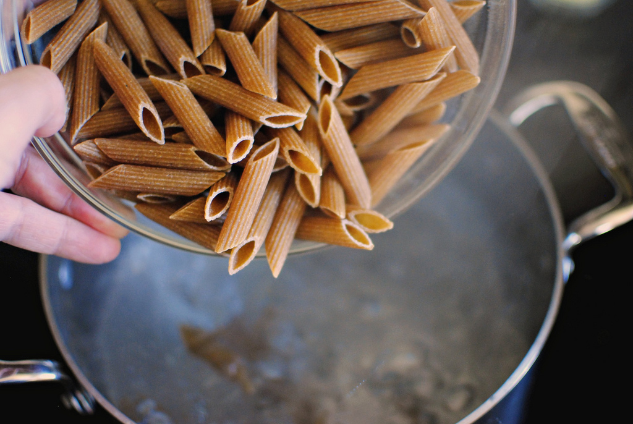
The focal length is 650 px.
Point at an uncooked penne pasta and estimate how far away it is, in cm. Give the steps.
Pixel: (160, 155)
Edges: (94, 142), (230, 165)
Span in pixels = sqrt((230 - 94)^2 + (165 - 142)^2) = 138 px
Physical span ≈ 5.0 cm
Distance = focal length * physical span / span in pixels = 650 * 5.0 / 138 = 23.6 cm
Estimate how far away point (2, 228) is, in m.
0.253
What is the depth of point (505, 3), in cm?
26.9
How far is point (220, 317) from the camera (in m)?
0.331
